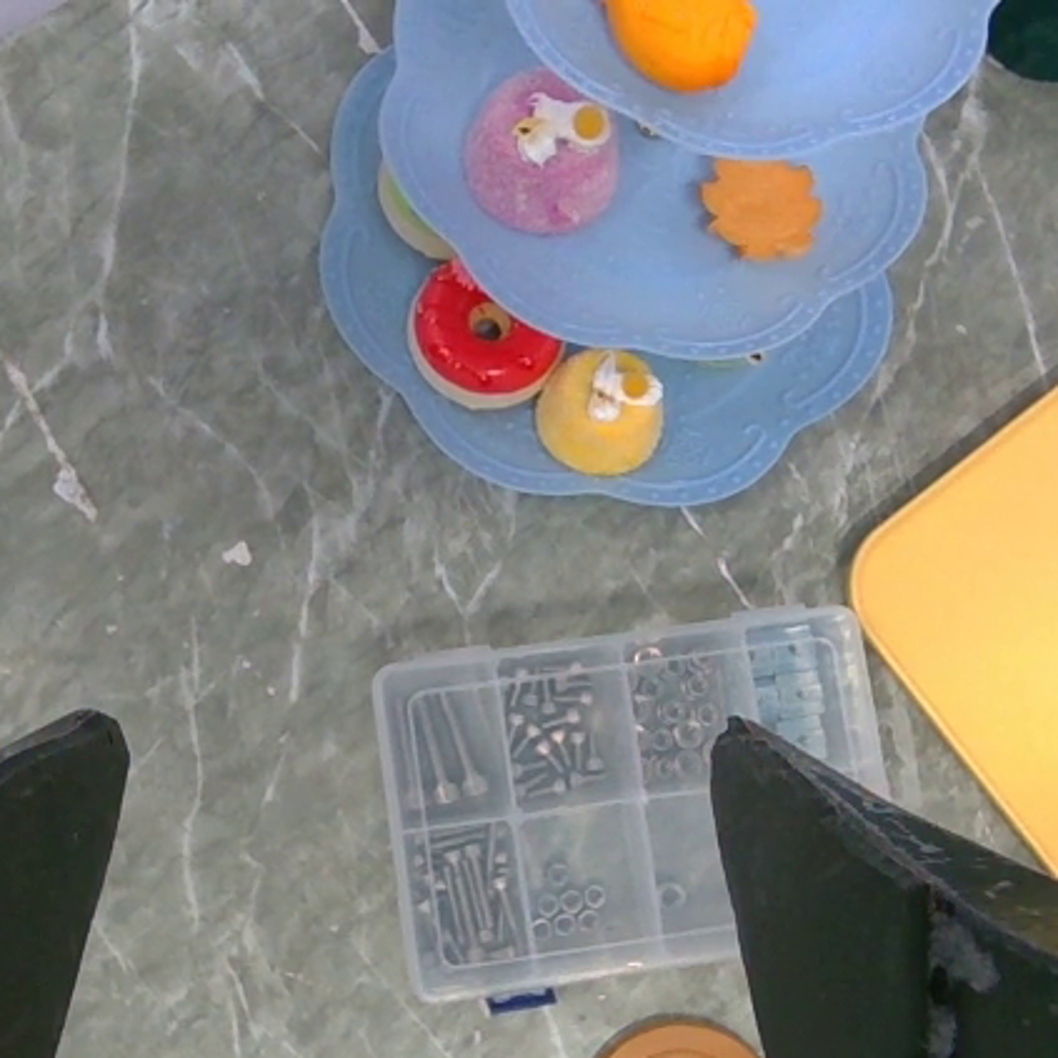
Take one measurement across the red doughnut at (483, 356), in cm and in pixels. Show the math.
True size ≈ 6.4 cm
Edges: (415, 302), (534, 393)
Size in pixels = sqrt((534 - 415)^2 + (393 - 302)^2) = 150 px
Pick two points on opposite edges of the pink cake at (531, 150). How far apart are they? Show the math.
True size ≈ 5.3 cm
Edges: (479, 114), (606, 203)
Size in pixels = sqrt((606 - 479)^2 + (203 - 114)^2) = 155 px
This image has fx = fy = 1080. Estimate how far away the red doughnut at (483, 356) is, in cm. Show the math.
Distance = focal length * true size / size in pixels = 1080 * 6.4 / 150 = 46.1 cm
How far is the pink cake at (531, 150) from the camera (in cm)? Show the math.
Distance = focal length * true size / size in pixels = 1080 * 5.3 / 155 = 36.9 cm
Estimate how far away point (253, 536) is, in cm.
47.9
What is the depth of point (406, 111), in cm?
38.6
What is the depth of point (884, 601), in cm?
48.7
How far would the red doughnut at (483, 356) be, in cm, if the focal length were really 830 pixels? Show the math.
Distance = focal length * true size / size in pixels = 830 * 6.4 / 150 = 35.4 cm
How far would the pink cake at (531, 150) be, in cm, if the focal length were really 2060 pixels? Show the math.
Distance = focal length * true size / size in pixels = 2060 * 5.3 / 155 = 70.4 cm
